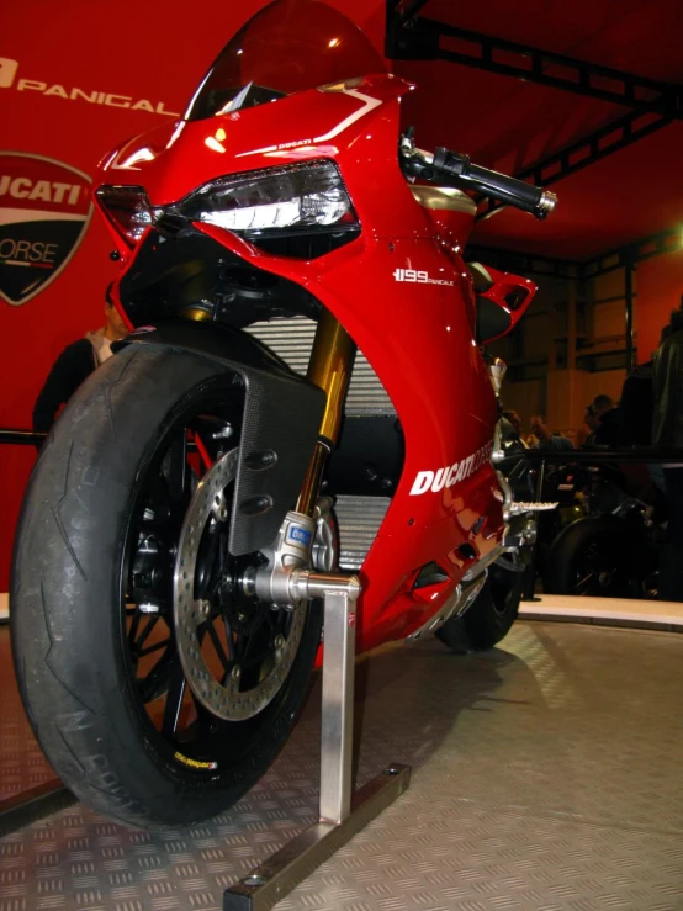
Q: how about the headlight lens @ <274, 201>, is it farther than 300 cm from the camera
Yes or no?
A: No.
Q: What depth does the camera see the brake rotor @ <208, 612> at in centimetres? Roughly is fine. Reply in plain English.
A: Looks like 166 cm.
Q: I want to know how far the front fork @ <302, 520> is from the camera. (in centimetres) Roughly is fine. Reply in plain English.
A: 173 cm, roughly.
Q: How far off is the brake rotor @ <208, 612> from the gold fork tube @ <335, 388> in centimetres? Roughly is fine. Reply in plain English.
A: Straight line: 37 cm.
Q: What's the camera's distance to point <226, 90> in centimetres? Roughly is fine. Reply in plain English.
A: It's 177 cm away.
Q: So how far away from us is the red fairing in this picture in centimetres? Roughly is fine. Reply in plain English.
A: Somewhere near 176 cm.
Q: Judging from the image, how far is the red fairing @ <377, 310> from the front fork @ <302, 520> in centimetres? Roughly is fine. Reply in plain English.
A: Just about 29 cm.
